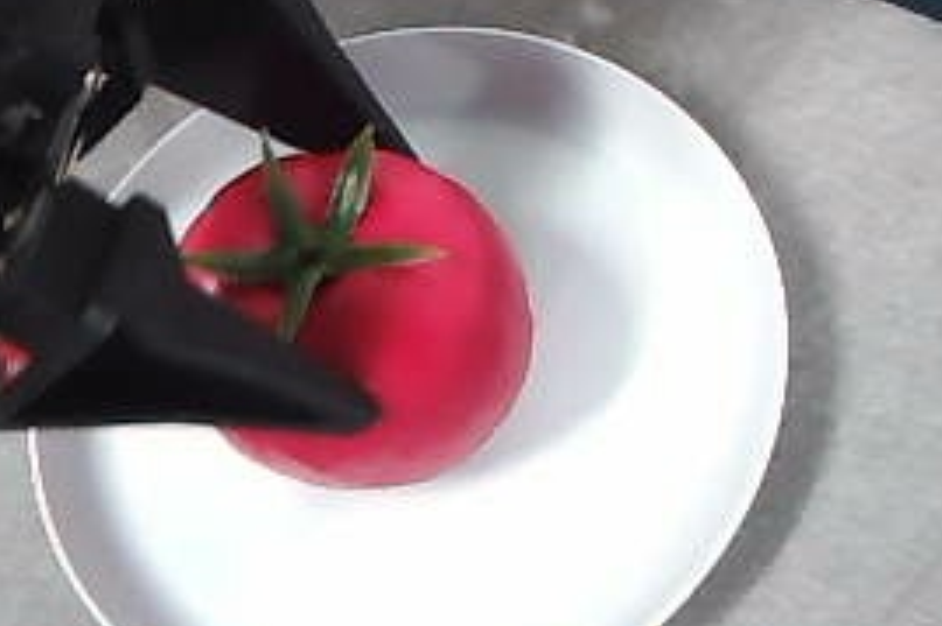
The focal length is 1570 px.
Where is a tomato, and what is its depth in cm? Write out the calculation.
Pixel: (365, 246)
Opposite edges: (326, 155), (406, 481)
Span in the image = √((406 − 326)² + (481 − 155)²) = 336 px
Real span ≈ 7.4 cm
Depth = focal length × real span ÷ span in the image = 1570 × 7.4 ÷ 336 = 34.6 cm
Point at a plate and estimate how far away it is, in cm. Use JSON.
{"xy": [435, 606], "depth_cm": 36.3}
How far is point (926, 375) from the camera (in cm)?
35.0
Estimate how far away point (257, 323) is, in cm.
30.5
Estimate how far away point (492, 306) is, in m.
0.339
